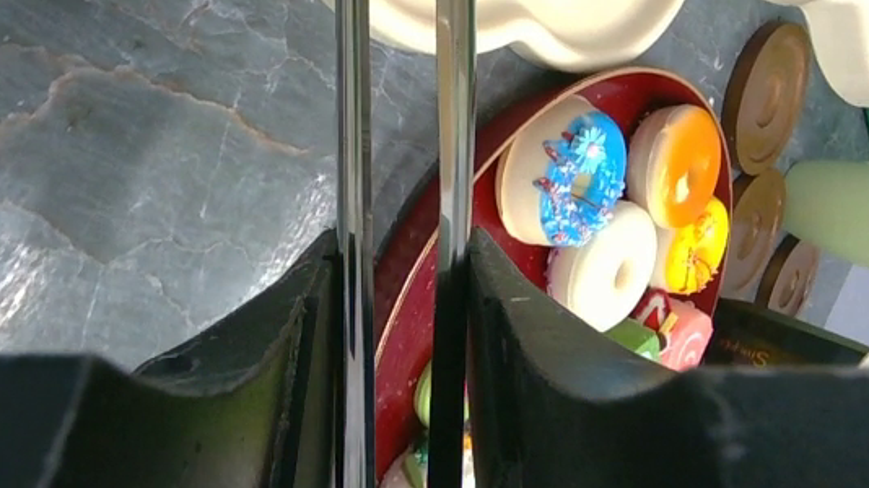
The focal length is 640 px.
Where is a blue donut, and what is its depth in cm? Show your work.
Position in the image: (581, 187)
Edge pixels: (573, 246), (585, 113)
Apparent size = sqrt((585 - 573)**2 + (246 - 113)**2) = 134 px
Physical size ~ 6.0 cm
Distance = focal length * physical size / apparent size = 640 * 6.0 / 134 = 28.7 cm
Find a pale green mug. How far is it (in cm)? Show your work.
Position in the image: (855, 210)
Edge pixels: (853, 161), (853, 262)
Apparent size = 262 - 161 = 101 px
Physical size ~ 8.0 cm
Distance = focal length * physical size / apparent size = 640 * 8.0 / 101 = 50.7 cm
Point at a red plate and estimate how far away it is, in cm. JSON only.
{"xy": [627, 93], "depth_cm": 32.9}
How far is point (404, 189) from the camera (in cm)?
26.0
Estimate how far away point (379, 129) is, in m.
0.243
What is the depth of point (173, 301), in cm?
20.7
